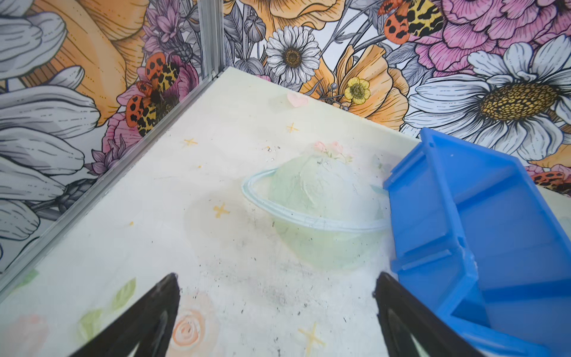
Taking depth into account, the spot at (x=445, y=66) and the spot at (x=62, y=293) are six hundred fifty-two millimetres apart.
The distance of the spot at (x=348, y=343) from the spot at (x=186, y=222) is about two hundred forty-six millimetres.
Looking at the spot at (x=186, y=222) and the spot at (x=348, y=343), what sits nearer the lens is the spot at (x=348, y=343).
The spot at (x=125, y=111) appears at a camera distance of three hundred thirty-eight millimetres.
The camera is separated from the spot at (x=445, y=66) by three hundred eighty-two millimetres.
As the crow flies, the spot at (x=166, y=303) to the spot at (x=196, y=135) is three hundred twenty-two millimetres.
